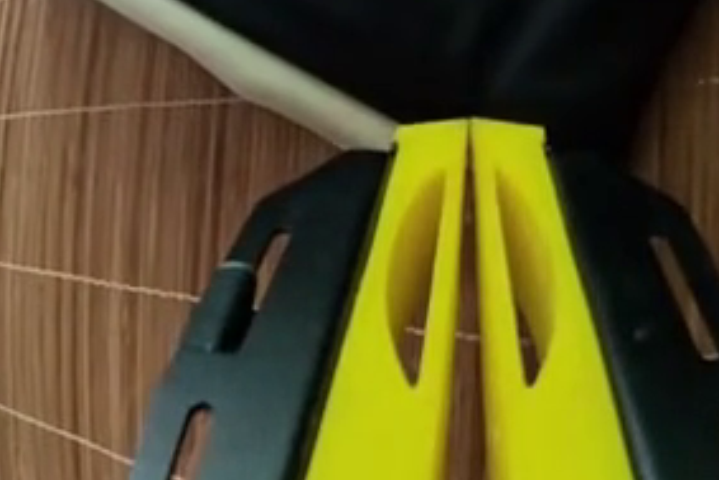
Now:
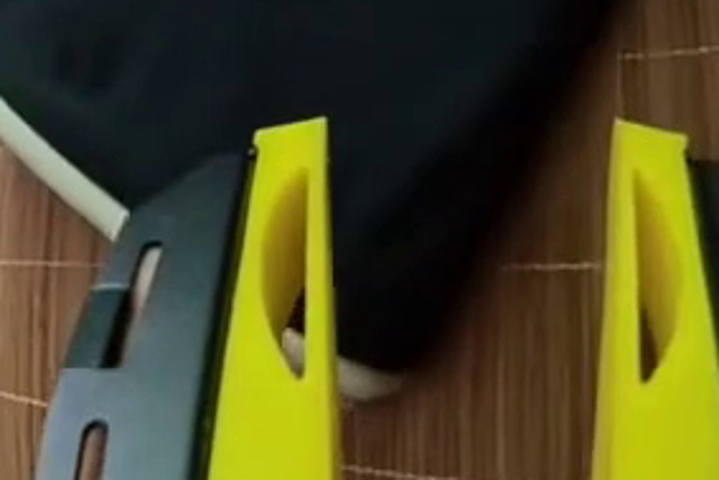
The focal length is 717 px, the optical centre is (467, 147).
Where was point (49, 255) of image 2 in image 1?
[90, 99]
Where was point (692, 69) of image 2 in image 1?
out of view
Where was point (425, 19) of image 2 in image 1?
out of view
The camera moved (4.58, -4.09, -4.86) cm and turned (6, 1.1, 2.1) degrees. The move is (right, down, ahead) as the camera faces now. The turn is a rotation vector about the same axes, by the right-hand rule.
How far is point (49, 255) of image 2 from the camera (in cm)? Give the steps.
Same point in image 1: (90, 99)
Lens distortion: too large to triangulate
Estimated depth ≈ 33.2 cm
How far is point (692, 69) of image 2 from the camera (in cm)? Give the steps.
Same point in image 1: out of view, so can't triangulate
Estimated depth ≈ 21.8 cm
